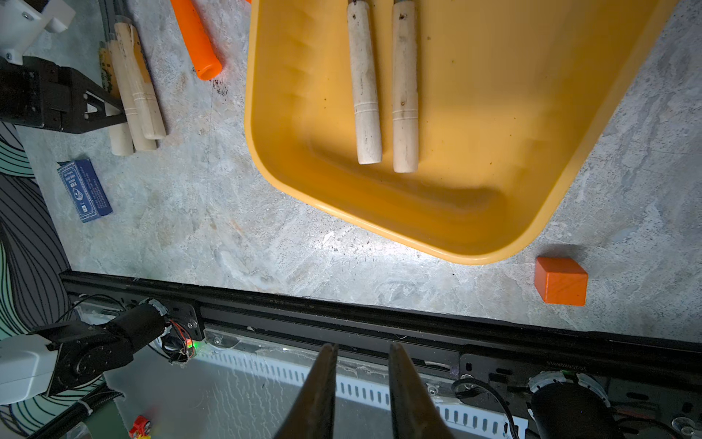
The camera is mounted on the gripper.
Which has the larger depth value, the spot at <614, 99> or the spot at <368, 287>? -> the spot at <368, 287>
Are the camera and the spot at <484, 289> separated by more than 400 mm? -> no
Less than 100 mm between the lens and the spot at <293, 186>? -> no
distance from camera to the spot at <447, 386>? Measure in mm. -> 300 mm
